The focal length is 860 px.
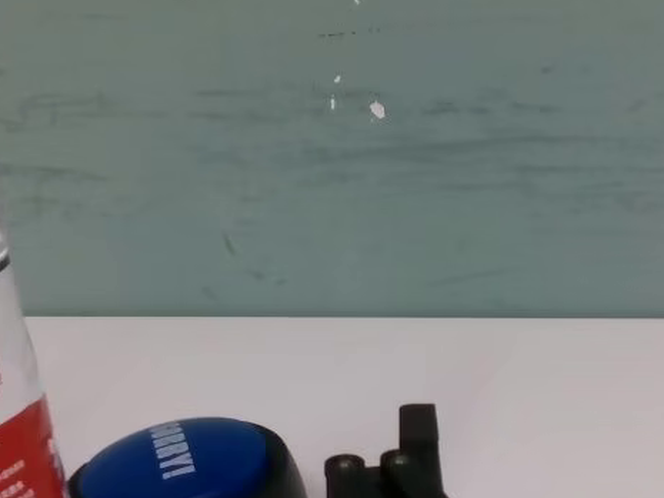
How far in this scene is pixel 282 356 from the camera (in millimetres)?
483

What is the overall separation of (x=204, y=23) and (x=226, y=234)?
0.125 meters

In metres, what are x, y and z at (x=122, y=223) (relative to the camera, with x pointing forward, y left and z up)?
(0.568, 0.134, 0.016)

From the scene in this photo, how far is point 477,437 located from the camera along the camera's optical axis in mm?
366

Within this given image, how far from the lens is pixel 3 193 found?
1.936 ft

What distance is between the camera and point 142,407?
1.446ft

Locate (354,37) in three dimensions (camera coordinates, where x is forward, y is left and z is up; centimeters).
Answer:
(48.0, -1.3, 11.5)

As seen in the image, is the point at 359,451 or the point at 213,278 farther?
the point at 213,278

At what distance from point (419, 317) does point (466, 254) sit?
50mm

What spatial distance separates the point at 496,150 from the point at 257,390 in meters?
0.182

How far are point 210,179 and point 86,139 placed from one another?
0.278 ft

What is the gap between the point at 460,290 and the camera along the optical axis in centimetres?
50.4

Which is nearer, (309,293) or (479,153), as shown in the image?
(479,153)

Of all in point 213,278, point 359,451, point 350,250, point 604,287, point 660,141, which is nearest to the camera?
point 359,451

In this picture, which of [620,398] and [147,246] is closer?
[620,398]

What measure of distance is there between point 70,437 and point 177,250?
16.8 centimetres

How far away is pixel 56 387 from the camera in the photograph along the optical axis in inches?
19.01

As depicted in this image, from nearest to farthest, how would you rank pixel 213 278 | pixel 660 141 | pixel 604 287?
1. pixel 660 141
2. pixel 604 287
3. pixel 213 278

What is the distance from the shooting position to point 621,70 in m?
0.439

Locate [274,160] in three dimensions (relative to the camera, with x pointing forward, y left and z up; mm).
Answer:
(519, 34, 52)

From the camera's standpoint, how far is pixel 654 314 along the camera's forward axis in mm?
471

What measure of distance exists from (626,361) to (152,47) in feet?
1.053

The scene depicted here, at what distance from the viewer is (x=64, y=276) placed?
59.6 centimetres
